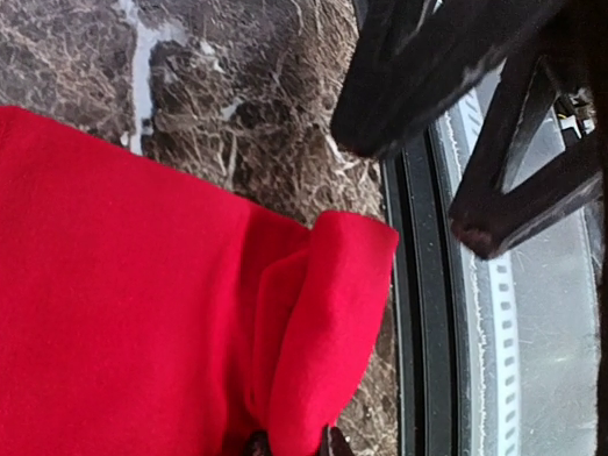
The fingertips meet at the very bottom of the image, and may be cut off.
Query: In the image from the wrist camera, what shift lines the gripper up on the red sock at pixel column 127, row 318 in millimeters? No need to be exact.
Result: left: 34, then up: 38
